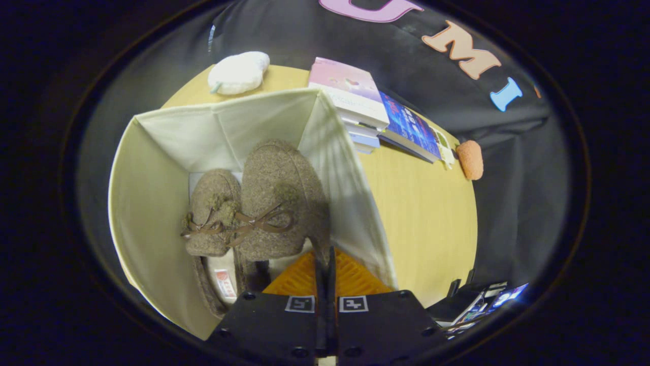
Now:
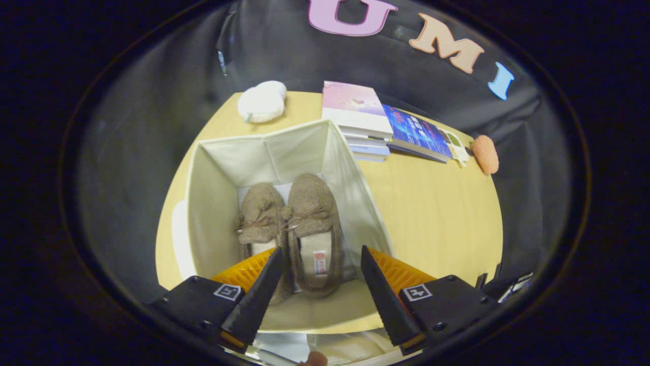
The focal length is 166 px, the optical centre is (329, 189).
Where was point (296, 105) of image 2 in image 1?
[277, 80]
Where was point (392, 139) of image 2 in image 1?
[385, 130]
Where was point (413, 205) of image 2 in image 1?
[396, 207]
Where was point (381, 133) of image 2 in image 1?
[375, 121]
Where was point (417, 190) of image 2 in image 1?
[402, 191]
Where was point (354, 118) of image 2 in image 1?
[346, 99]
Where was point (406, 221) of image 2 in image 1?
[388, 226]
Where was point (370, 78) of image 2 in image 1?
[369, 65]
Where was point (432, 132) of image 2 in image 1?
[424, 129]
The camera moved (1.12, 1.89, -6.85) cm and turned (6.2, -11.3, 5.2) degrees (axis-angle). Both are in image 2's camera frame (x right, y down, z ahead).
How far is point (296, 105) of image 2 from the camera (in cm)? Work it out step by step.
Match in image 1: (277, 80)
Lens distortion: too large to triangulate
Estimated depth ≈ 49.5 cm
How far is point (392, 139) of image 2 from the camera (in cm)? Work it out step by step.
Match in image 1: (385, 130)
Lens distortion: too large to triangulate
Estimated depth ≈ 36.8 cm
